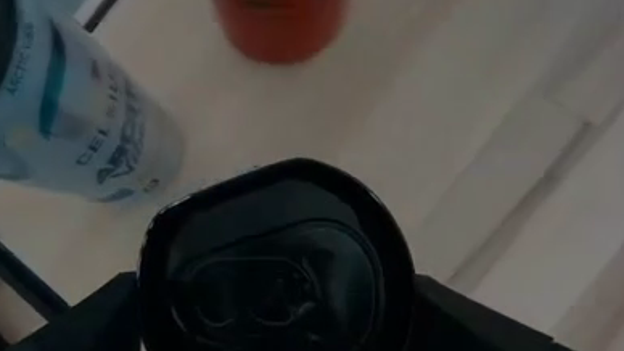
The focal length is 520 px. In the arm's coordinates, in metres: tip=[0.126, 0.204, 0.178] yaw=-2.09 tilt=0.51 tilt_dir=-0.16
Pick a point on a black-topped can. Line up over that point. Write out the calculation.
Black-topped can: at (279, 298)
Going straight down, the gripper lands at: (286, 304)
Error right in the image ≈ -0.001 m
Error up in the image ≈ 0.002 m
Image right, in the arm's axes = (cos(yaw), sin(yaw)) = (cos(-2.09), sin(-2.09)) = (-0.496, -0.868)
Image up, in the arm's axes = (-sin(yaw), cos(yaw)) = (0.868, -0.496)
Move = error right × image right + error up × image up = -0.001 × (-0.496, -0.868) + 0.002 × (0.868, -0.496) = (0.002, 0.000) m
Goal = tip + move = (0.126, 0.204) + (0.002, 0.000) = (0.128, 0.204) m
Length of the move = √(0.002² + 0.000²) = 0.002 m
Lined up before the move (within 0.02 m)? 0.002 < 0.02, so yes
